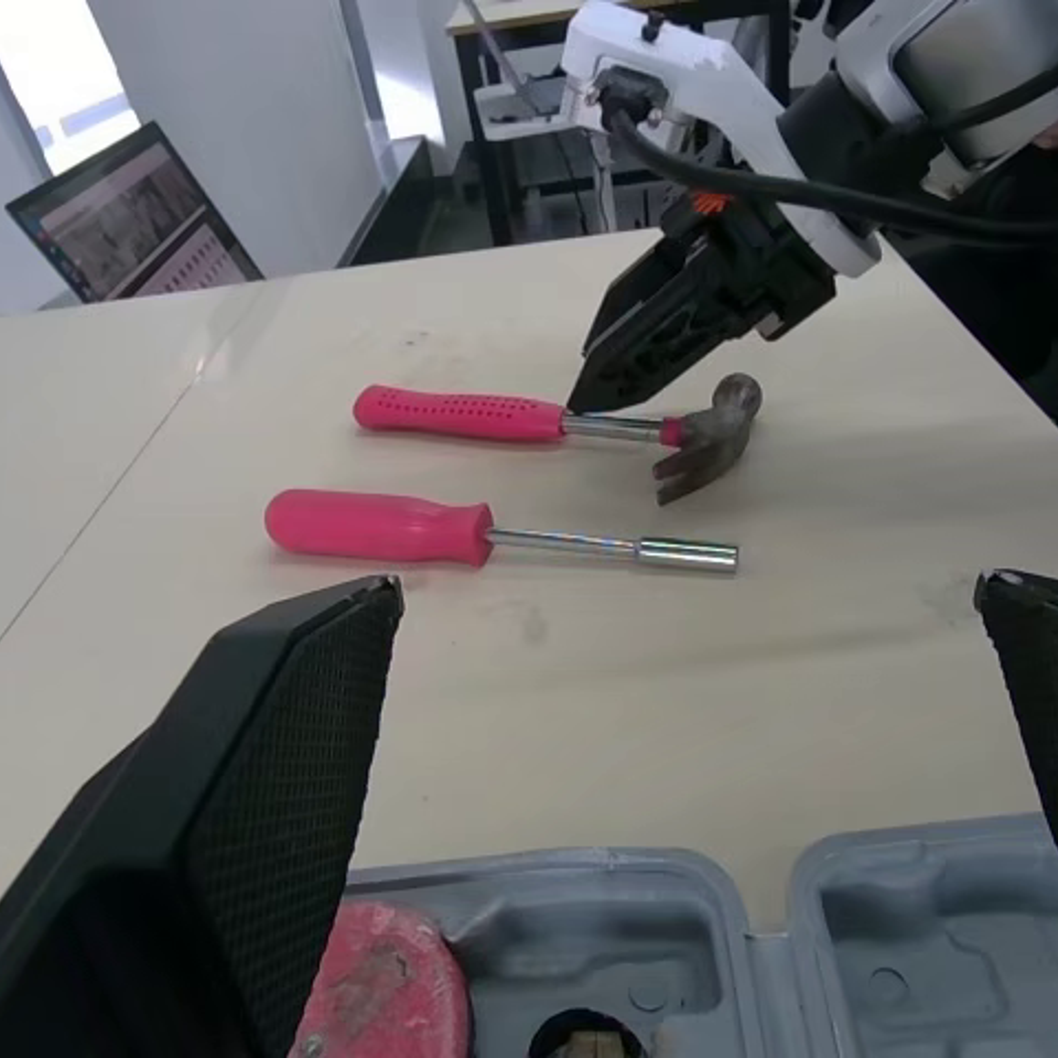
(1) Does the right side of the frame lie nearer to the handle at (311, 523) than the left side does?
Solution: No.
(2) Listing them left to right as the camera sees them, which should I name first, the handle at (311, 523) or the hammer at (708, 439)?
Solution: The handle.
